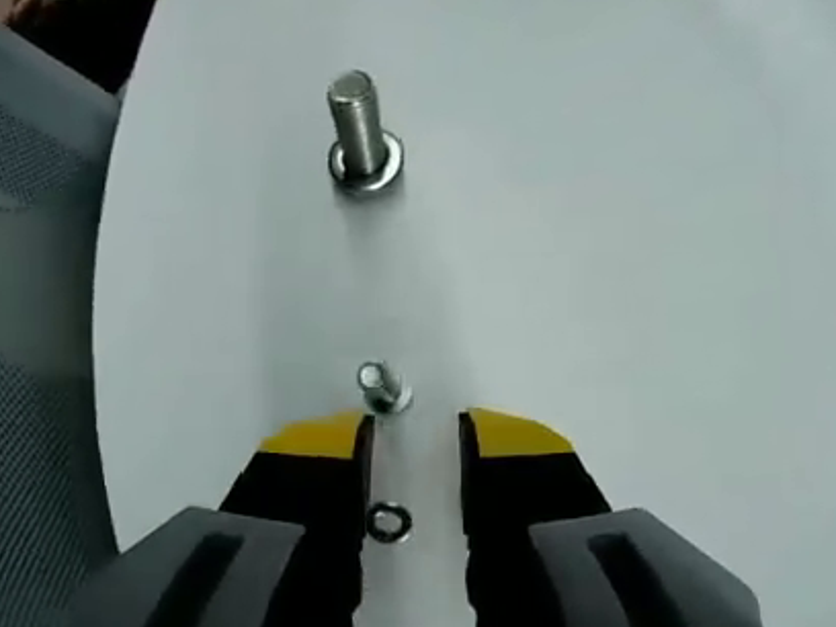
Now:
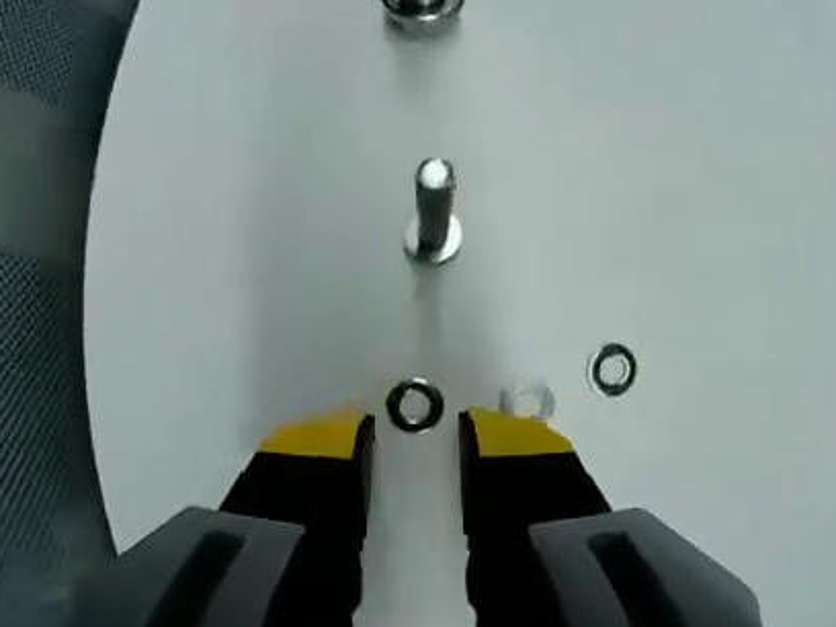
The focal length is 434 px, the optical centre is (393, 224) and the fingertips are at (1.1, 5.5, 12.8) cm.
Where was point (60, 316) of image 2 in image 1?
[60, 421]
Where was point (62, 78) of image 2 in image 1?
[48, 222]
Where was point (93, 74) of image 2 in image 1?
[76, 215]
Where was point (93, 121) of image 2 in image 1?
[80, 260]
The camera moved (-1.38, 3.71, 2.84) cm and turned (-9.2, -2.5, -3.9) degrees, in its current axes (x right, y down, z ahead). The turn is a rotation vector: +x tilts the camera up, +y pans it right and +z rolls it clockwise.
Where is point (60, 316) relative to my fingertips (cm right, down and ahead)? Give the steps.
In image 1: (60, 421)
Lens distortion: too large to triangulate
Depth ≈ 18.0 cm
Right of the camera ≈ -18.1 cm
Down from the camera ≈ 5.0 cm
From the fingertips = (right, down, depth) - fingertips = (-18.1, 5.0, 18.0) - (1.1, 5.5, 12.8) = (-19.2, -0.5, 5.2) cm
Would closing now pinch that exact spot? no
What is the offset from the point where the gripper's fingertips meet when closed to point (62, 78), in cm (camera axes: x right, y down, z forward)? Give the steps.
In image 1: (48, 222)
Lens distortion: too large to triangulate
Depth ≈ 19.3 cm
Right of the camera ≈ -19.9 cm
Down from the camera ≈ -8.8 cm
From the fingertips = (right, down, depth) - fingertips = (-19.9, -8.8, 19.3) - (1.1, 5.5, 12.8) = (-21.0, -14.3, 6.5) cm
Would closing now pinch that exact spot? no
